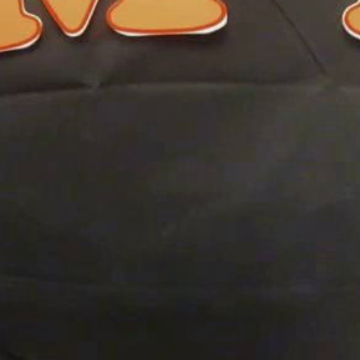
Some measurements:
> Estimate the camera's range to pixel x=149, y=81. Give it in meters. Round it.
0.55
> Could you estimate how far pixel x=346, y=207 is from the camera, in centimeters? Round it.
60
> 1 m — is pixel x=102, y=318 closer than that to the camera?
Yes.
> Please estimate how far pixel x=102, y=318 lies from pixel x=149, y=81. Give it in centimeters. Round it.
51
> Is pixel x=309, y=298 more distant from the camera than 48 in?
No.
